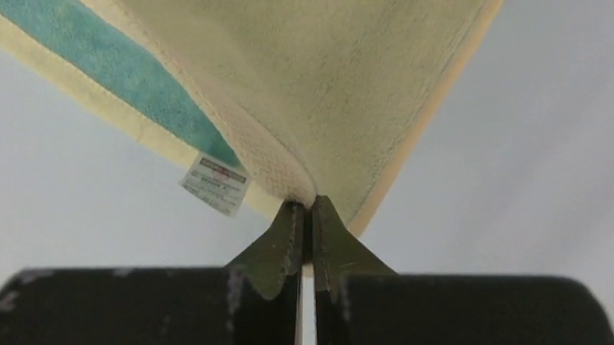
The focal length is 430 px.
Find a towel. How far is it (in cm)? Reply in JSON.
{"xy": [315, 17], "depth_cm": 20.2}
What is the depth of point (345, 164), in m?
0.209
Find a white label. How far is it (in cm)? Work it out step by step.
Pixel: (213, 186)
Opposite edges: (191, 166), (242, 200)
Apparent size = √((242 − 191)² + (200 − 166)²) = 61 px
True size ≈ 3.2 cm
Distance from the camera = focal length × true size ÷ apparent size = 430 × 3.2 ÷ 61 = 22.6 cm
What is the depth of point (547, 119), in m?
0.223
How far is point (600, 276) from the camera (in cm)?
25.1
